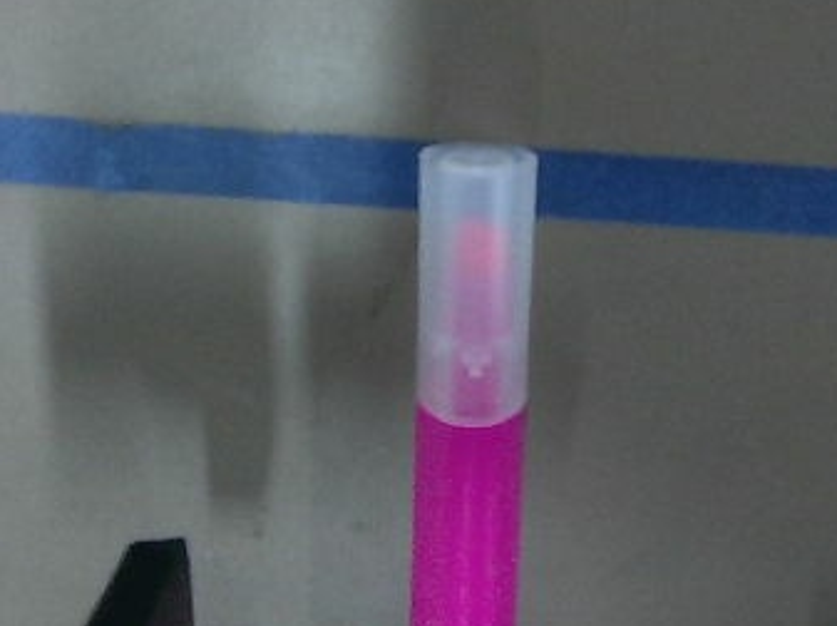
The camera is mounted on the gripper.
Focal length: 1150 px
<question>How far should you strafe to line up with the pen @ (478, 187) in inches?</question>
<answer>0.3 left</answer>
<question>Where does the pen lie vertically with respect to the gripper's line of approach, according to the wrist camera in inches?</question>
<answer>2.1 up</answer>
